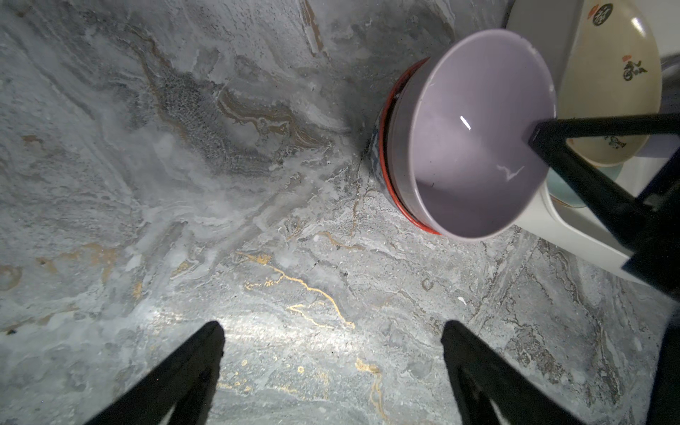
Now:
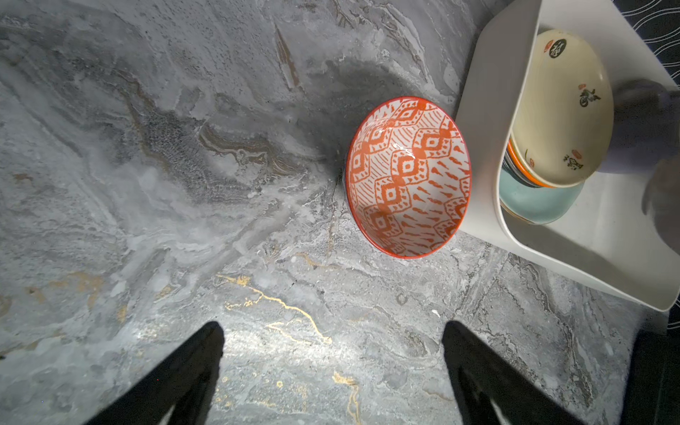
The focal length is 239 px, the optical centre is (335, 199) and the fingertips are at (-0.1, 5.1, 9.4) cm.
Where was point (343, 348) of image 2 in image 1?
[366, 334]
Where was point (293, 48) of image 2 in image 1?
[317, 9]
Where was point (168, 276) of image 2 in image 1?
[185, 252]
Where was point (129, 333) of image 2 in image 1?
[144, 310]
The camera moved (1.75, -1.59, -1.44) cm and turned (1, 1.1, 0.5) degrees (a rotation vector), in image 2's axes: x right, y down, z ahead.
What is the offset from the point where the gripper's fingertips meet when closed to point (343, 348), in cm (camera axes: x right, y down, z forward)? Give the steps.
Match in image 1: (366, 334)
Lens distortion: small
With the camera's turn undone = (366, 334) rotated by (-1, -1.1, -0.5) degrees = (363, 339)
Parallax in x = 363 - 343 = 20 px
Pixels from centre = 363 - 335 = 28 px
Depth = (focal length * move right - pixels from centre * move ahead) / parallax = (239 * 1.75 - 28 * (-1.44)) / 20 = (418.25 - (-40.32)) / 20 = 458.57 / 20 = 22.9 cm
Right of the camera ~ 0.7 cm
Down from the camera ~ 13.3 cm
From the fingertips = (right, down, depth) - fingertips = (0.7, 13.3, 22.9) - (-0.1, 5.1, 9.4) = (0.8, 8.2, 13.5) cm
Between the fingers? no
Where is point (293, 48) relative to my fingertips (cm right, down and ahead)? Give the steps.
Match in image 1: (317, 9)
Lens distortion: small
With the camera's turn undone = (317, 9) rotated by (-1, -1.1, -0.5) degrees = (311, 16)
Parallax in y = 16 - 48 = -32 px
Pixels from centre = 16 - 199 = -183 px
Depth = (focal length * move down - pixels from centre * move ahead) / parallax = (239 * (-1.59) - (-183) * (-1.44)) / (-32) = (-380.01 - 263.52) / (-32) = -643.53 / (-32) = 20.1 cm
Right of the camera ~ -3.5 cm
Down from the camera ~ -11.9 cm
From the fingertips = (right, down, depth) - fingertips = (-3.5, -11.9, 20.1) - (-0.1, 5.1, 9.4) = (-3.4, -17.0, 10.7) cm
Between the fingers? no
